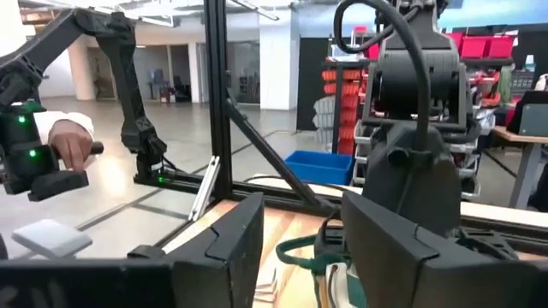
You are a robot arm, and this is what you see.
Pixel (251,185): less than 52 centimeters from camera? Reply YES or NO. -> NO
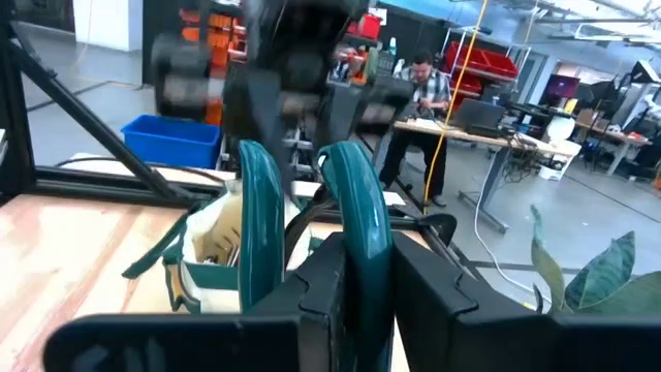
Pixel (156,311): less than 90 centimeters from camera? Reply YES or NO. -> YES
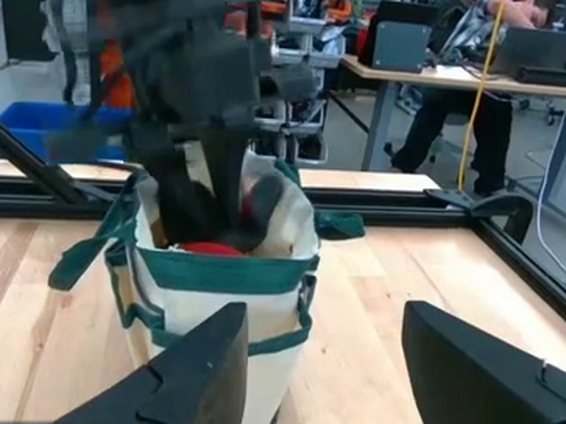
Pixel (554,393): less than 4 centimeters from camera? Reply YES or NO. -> NO
